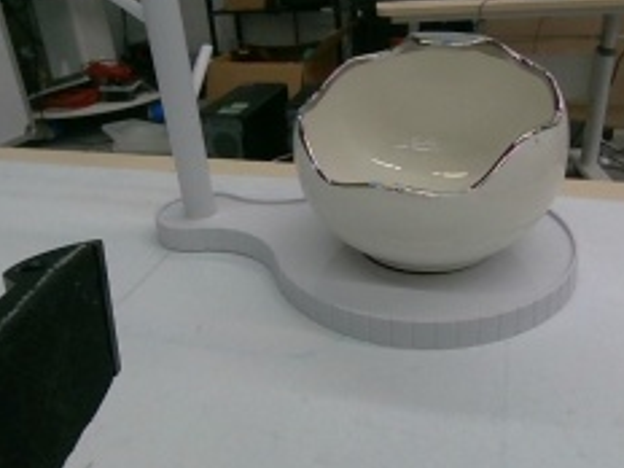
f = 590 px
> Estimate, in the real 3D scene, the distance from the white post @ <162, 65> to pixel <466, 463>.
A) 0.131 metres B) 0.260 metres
B
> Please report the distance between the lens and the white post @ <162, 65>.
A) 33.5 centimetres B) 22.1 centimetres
A
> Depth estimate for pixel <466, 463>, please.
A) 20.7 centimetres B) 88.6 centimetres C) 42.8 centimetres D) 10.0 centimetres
A
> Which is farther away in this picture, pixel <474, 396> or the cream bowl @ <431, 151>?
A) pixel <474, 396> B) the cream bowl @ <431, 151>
B
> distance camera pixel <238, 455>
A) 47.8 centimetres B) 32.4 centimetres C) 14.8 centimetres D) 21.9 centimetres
D
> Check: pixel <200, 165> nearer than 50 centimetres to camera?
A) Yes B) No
A
